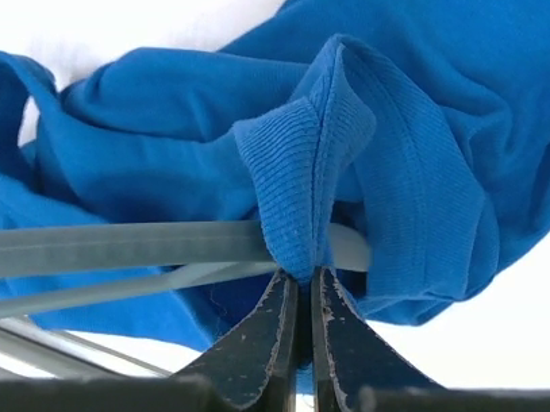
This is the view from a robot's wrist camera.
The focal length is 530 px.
Seen from the camera, of pixel x=392, y=368 and pixel x=143, y=54 the further one is pixel x=143, y=54.
The camera sees pixel x=127, y=76 at a depth of 0.249m.
Pixel x=165, y=178 sits 0.255m from the camera.
Weighing pixel x=281, y=143 against pixel x=269, y=326 for camera distance, the nearer is pixel x=269, y=326.
From the lens, pixel x=230, y=73 is about 0.229m away.
